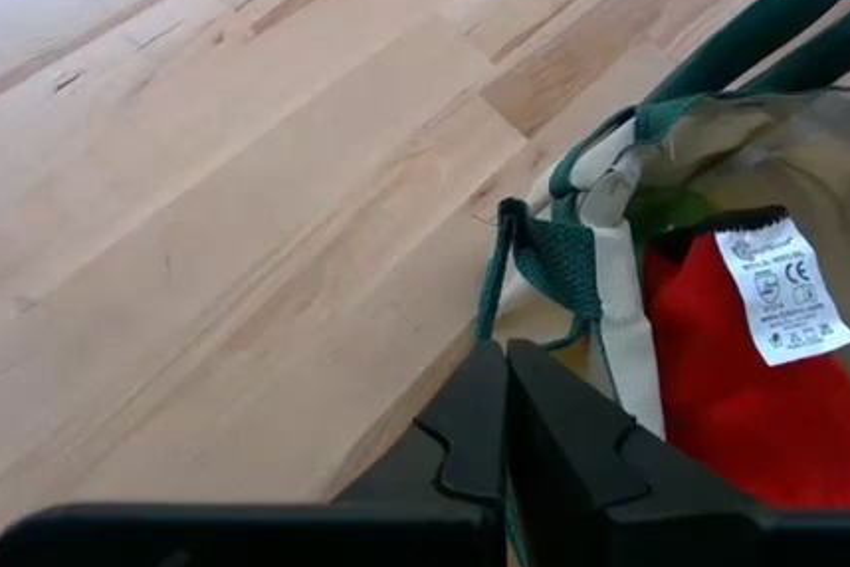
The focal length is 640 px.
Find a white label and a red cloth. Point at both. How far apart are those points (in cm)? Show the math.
White label: at (797, 324), depth ≈ 16.3 cm
Red cloth: at (769, 423), depth ≈ 17.5 cm
Offset across the image ≈ 2.8 cm
Depth offset = 17.5 - 16.3 = 1.2 cm
Total distance = √(offset across the image² + depth offset²) = √(2.8² + 1.2²) = 3.0 cm
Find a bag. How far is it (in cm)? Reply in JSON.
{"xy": [805, 145], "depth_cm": 21.5}
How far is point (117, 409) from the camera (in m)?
0.259
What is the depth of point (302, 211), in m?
0.305
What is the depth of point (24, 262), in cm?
26.8
